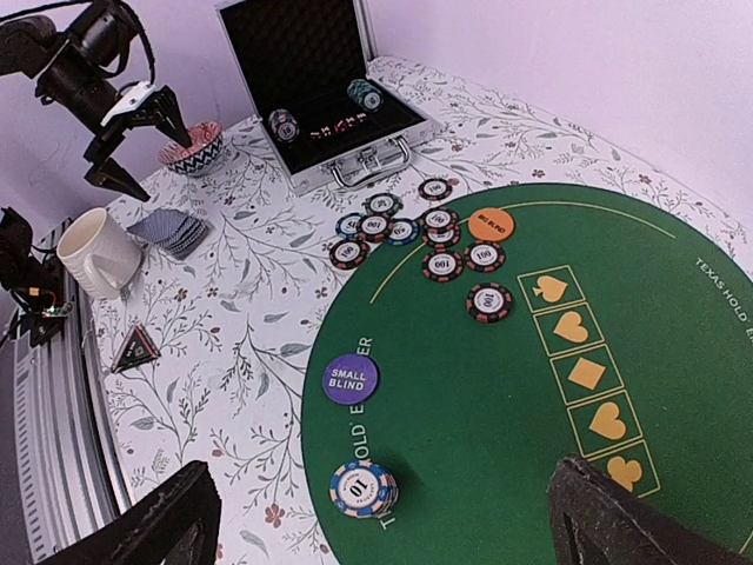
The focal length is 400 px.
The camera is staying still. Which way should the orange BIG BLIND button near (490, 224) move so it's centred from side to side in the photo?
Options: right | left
left
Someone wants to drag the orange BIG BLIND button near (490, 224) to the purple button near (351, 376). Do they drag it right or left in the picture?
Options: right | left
left
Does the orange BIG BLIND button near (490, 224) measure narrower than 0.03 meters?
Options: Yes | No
No
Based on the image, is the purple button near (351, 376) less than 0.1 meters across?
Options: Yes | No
Yes
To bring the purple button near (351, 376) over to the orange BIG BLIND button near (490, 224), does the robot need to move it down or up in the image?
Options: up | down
up
